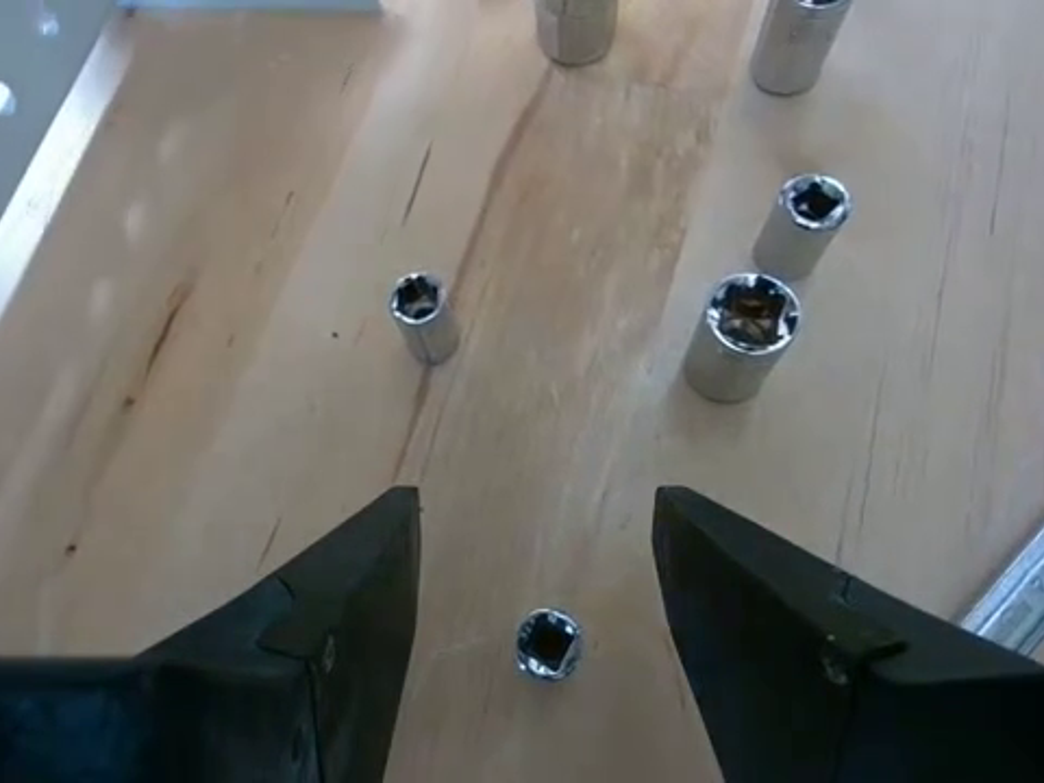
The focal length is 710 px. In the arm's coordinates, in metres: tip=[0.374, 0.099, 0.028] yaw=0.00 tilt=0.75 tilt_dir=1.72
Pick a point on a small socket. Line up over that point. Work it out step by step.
Small socket: pixel (544, 640)
Where the gripper would land: (557, 555)
Error right in the image ≈ -0.002 m
Error up in the image ≈ -0.017 m
Image right, in the arm's axes = (cos(yaw), sin(yaw)) = (cos(0.00), sin(0.00)) = (1.000, 0.000)
Image up, in the arm's axes = (-sin(yaw), cos(yaw)) = (0.000, 1.000)
Move = error right * image right + error up * image up = -0.002 * (1.000, 0.000) + (-0.017) * (0.000, 1.000) = (-0.002, -0.017) m
Goal = tip + move = (0.374, 0.099) + (-0.002, -0.017) = (0.372, 0.082) m
Distance to move = sqrt((-0.002)^2 + (-0.017)^2) = 0.017 m
Lined up to begin with (within 0.02 m)? 0.017 < 0.02, so yes
